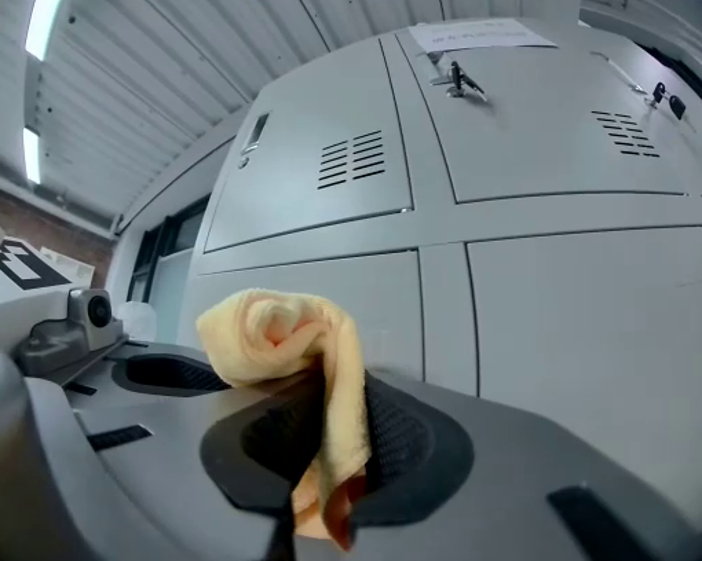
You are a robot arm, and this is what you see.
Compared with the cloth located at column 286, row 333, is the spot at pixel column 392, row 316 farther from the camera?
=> yes
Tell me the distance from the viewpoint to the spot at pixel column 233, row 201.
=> ~24.2 cm
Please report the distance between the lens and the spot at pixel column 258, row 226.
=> ~20.6 cm
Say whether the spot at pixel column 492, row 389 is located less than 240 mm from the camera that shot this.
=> yes
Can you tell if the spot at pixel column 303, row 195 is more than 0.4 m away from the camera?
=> no
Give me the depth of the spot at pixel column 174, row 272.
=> ~181.8 cm
